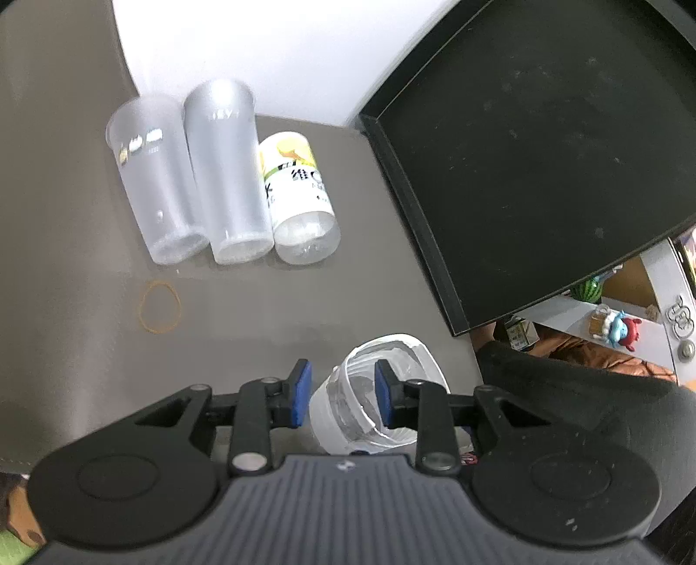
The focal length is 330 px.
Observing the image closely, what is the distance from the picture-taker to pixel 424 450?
2.65 inches

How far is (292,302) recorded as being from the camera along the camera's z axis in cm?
29.3

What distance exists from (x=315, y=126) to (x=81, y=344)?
374mm

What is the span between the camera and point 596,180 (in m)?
0.184

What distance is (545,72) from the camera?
7.53 inches

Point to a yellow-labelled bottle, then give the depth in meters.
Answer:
(300, 200), 0.266 meters

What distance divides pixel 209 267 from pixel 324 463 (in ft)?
0.853

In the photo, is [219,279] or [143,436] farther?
[219,279]

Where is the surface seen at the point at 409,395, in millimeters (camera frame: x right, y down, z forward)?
(20, 28, 108)

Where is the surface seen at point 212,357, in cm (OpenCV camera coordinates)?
(-11.4, 3.6, 25.1)

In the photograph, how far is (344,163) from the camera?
0.370m

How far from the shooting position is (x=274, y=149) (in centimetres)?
28.9

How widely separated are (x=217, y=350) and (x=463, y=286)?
25.1 cm

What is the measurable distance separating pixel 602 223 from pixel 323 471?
257 millimetres

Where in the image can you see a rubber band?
[159, 307]

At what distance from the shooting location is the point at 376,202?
0.363 metres

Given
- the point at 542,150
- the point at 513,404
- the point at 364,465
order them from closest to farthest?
the point at 364,465
the point at 513,404
the point at 542,150

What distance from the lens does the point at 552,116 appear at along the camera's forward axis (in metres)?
0.204

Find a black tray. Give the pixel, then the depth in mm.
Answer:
(544, 152), 223 mm

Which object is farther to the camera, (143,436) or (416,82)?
(416,82)
